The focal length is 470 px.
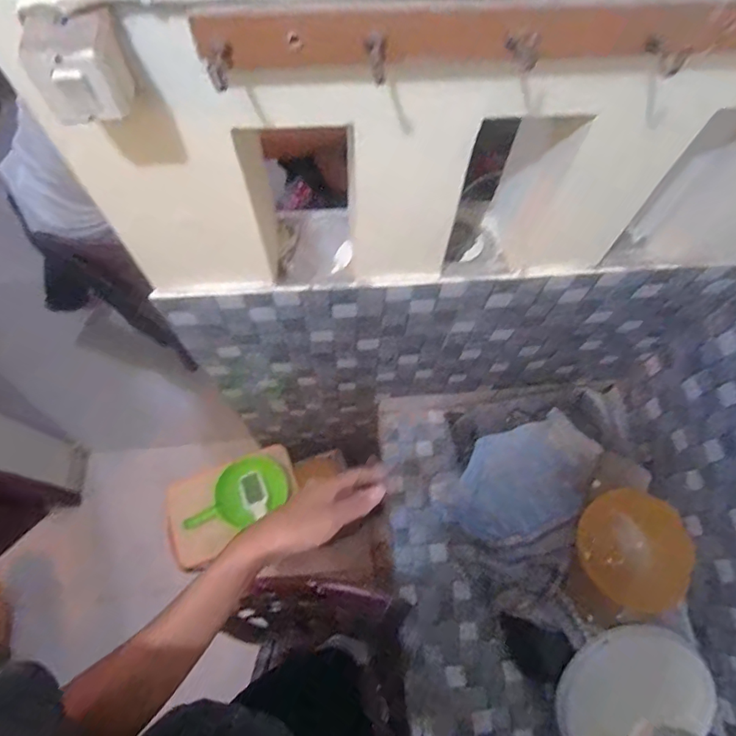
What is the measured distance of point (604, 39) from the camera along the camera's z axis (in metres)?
0.388

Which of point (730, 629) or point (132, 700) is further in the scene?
point (730, 629)

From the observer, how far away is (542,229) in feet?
2.050

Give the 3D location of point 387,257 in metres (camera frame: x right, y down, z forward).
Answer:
(0.028, -0.154, 0.659)

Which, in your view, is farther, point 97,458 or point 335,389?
point 97,458

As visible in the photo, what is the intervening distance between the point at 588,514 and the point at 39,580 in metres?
2.086

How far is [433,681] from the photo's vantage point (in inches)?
39.56

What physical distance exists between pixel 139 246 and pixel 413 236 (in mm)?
355

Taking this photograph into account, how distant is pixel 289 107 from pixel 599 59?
275 mm

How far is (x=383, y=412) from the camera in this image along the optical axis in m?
1.262

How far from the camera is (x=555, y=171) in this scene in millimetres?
568

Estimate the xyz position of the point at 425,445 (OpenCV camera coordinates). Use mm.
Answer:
(147, 199, 1217)

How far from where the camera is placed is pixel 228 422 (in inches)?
81.92

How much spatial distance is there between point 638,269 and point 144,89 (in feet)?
2.240

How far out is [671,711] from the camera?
37.48 inches

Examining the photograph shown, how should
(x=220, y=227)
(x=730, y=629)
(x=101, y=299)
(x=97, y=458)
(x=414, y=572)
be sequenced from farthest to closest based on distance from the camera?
(x=101, y=299) > (x=97, y=458) > (x=414, y=572) > (x=730, y=629) > (x=220, y=227)

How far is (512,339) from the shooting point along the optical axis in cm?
90.1

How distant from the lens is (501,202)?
29.19 inches

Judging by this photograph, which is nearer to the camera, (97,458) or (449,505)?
(449,505)

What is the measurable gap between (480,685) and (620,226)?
0.920 metres

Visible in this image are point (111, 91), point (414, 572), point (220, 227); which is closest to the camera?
point (111, 91)

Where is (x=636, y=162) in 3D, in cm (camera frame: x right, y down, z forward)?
(30.2, -23.1, 53.0)

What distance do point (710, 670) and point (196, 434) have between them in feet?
6.094
